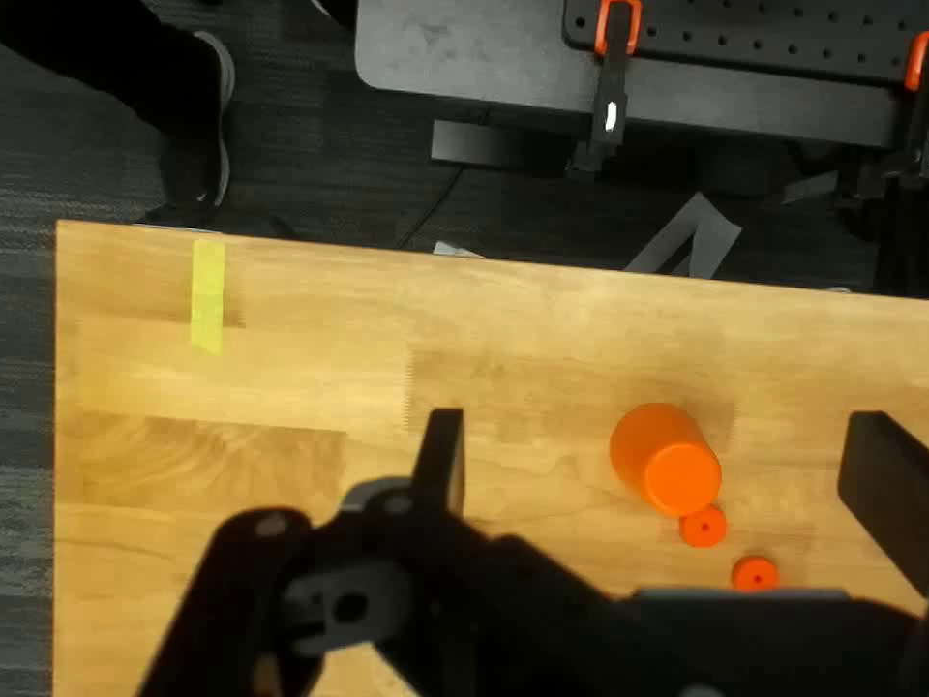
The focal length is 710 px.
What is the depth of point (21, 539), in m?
1.38
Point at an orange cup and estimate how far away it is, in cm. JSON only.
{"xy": [665, 461], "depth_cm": 50.2}
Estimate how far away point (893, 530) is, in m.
0.14
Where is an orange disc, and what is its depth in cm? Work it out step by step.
Location: (699, 529)
Edges: (681, 537), (725, 520)
Span in pixels = sqrt((725 - 681)^2 + (537 - 520)^2) = 47 px
Physical span ≈ 3.9 cm
Depth = focal length * physical span / span in pixels = 710 * 3.9 / 47 = 58.9 cm
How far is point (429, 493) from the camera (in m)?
0.12
